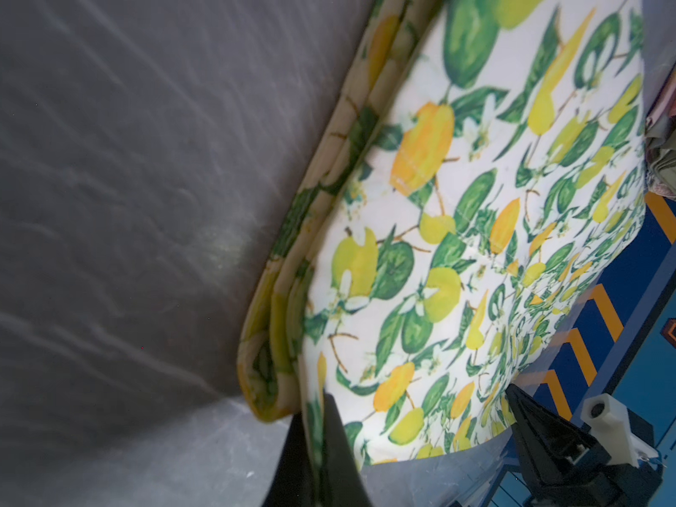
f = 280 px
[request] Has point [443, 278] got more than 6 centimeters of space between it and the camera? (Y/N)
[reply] Y.
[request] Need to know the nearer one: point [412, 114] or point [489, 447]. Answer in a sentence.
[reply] Depth-wise, of point [412, 114] and point [489, 447], the nearer is point [412, 114].
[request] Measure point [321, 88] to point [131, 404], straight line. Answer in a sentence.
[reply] The distance of point [321, 88] from point [131, 404] is about 9.1 centimeters.
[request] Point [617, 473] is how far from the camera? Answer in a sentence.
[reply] The distance between the lens and point [617, 473] is 26.6 centimeters.
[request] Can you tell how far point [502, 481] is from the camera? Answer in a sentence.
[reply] Point [502, 481] sits 59.7 centimeters from the camera.
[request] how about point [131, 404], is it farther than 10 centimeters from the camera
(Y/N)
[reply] N.
